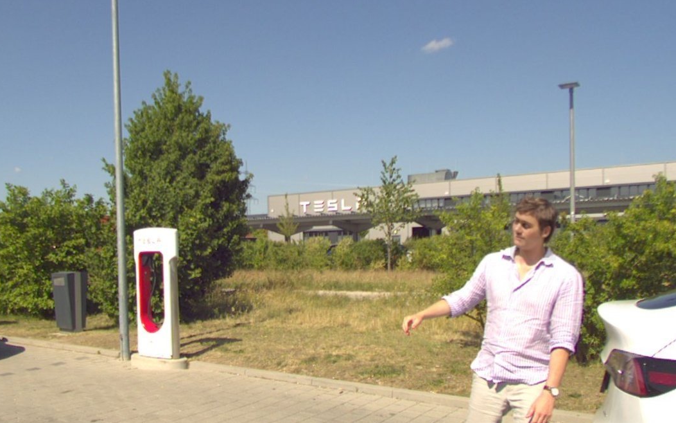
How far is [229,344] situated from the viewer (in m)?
9.06

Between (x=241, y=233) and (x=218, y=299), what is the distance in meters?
2.18

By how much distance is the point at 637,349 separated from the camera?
9.40ft

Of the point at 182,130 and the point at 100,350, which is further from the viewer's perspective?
the point at 182,130

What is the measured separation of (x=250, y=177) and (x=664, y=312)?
14.8 meters

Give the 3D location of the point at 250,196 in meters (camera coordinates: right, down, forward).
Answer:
(-2.39, -0.40, 17.07)

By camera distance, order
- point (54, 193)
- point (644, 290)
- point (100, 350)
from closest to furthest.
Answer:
point (644, 290) → point (100, 350) → point (54, 193)

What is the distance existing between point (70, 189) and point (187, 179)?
322 centimetres

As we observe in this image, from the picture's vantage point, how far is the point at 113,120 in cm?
877

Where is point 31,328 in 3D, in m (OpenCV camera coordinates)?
(-6.26, 2.30, 12.25)

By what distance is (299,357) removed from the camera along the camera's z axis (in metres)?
8.01

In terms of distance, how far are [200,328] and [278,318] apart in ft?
5.23

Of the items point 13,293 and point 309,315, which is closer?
point 309,315

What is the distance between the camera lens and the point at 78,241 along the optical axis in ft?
44.7

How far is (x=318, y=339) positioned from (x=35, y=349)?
4.73m

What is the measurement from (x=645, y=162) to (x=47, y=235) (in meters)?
61.7

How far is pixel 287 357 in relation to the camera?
26.2ft

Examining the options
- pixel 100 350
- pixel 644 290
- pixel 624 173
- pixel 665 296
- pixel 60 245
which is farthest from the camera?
pixel 624 173

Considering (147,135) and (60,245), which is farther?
(147,135)

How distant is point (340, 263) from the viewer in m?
31.4

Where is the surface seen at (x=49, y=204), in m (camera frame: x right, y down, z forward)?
(-7.09, -0.20, 14.99)

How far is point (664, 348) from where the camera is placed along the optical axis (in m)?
2.66

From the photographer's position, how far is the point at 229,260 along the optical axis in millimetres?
15964
